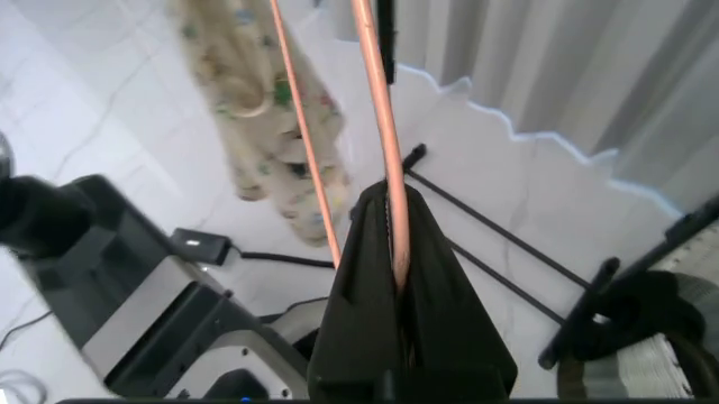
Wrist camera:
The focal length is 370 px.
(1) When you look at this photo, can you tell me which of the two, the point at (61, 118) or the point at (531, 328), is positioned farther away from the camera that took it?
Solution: the point at (61, 118)
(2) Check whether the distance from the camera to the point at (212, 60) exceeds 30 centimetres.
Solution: yes
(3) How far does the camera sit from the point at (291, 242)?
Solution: approximately 122.9 centimetres
